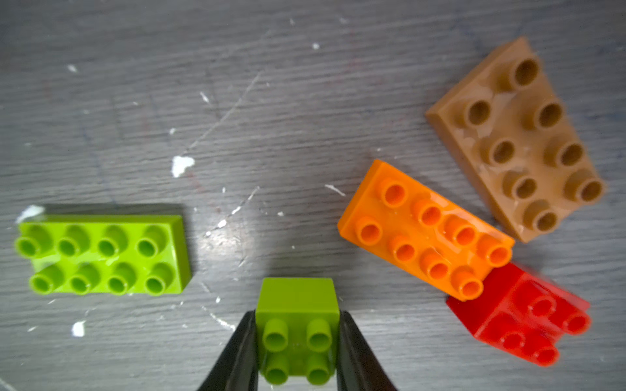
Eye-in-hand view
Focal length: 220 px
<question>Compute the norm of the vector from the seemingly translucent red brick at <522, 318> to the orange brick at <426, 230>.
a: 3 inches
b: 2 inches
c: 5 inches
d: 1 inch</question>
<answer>b</answer>
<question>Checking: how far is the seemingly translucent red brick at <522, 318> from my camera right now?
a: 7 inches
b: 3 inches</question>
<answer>b</answer>
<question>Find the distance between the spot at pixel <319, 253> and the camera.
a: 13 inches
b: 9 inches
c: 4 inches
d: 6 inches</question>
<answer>c</answer>
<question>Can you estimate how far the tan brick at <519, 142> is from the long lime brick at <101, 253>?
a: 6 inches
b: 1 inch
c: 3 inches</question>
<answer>a</answer>
